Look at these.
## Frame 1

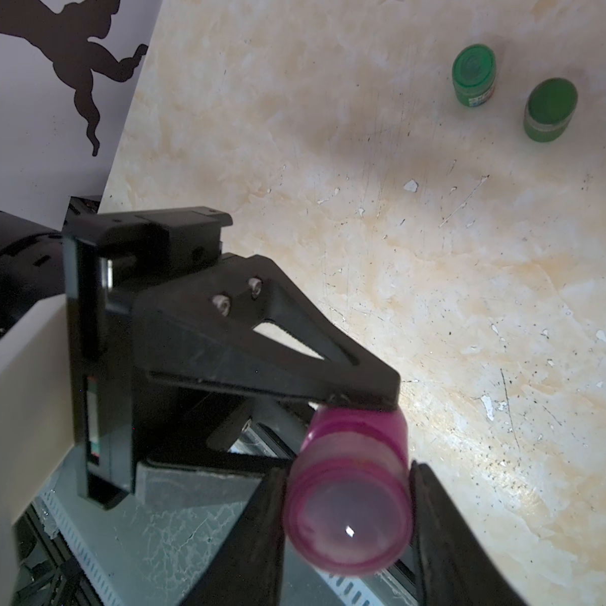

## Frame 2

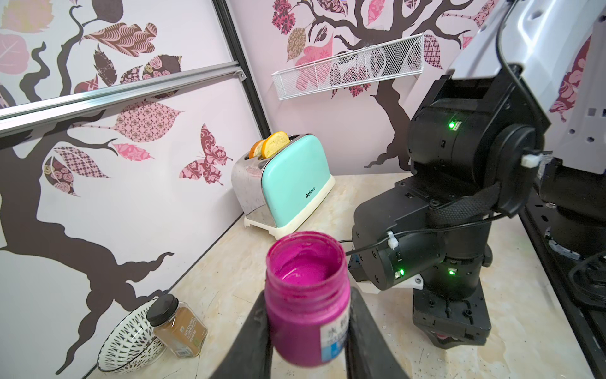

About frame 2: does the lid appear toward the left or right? left
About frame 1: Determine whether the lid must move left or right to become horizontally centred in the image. left
